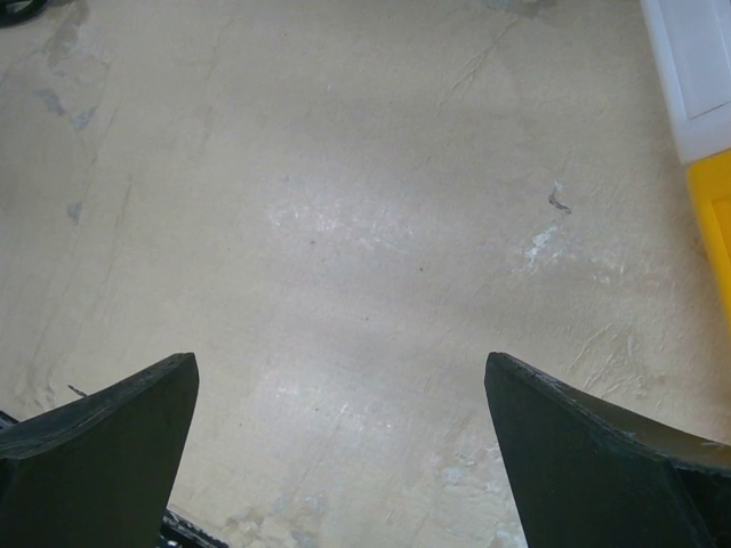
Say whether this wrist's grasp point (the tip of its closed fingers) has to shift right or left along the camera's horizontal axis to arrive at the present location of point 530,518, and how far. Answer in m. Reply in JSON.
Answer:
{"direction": "right", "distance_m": 0.045}

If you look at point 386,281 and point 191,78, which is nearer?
point 386,281

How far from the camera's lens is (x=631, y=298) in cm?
23.7

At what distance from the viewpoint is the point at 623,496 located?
0.076m

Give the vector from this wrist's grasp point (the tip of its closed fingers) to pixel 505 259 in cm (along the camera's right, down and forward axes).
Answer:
(8.0, -3.6, 11.0)

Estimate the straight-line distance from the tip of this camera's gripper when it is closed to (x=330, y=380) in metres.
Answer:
0.148

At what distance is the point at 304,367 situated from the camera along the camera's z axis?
11.70 inches

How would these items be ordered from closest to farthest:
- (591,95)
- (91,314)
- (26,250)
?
(591,95), (91,314), (26,250)

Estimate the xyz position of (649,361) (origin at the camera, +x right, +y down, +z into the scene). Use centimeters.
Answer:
(13.1, 4.1, 23.3)

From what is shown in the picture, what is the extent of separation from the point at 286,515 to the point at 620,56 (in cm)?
31.1

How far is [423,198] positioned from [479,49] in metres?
0.083

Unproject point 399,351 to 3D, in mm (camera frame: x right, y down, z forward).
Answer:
(18, 43, 276)

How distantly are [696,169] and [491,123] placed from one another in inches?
3.93

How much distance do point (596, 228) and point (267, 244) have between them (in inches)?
7.26

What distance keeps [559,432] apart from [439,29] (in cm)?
24.0

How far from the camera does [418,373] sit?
0.893 ft

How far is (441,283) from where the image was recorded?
26.9 centimetres

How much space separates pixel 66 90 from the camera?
377 millimetres

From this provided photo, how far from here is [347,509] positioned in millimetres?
286

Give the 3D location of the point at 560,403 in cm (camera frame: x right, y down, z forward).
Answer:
(3.9, 2.6, 10.0)

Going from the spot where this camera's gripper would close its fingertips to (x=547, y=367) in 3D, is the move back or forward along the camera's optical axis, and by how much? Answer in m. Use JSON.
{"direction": "forward", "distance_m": 0.101}

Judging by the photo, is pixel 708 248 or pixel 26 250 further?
pixel 26 250

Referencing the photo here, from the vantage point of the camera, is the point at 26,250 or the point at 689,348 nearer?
the point at 689,348

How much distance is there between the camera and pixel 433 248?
27.1 cm

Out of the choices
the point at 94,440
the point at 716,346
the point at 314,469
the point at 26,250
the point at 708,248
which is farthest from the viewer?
the point at 26,250

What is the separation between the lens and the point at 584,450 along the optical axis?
0.287 ft

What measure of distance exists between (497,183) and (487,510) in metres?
0.170
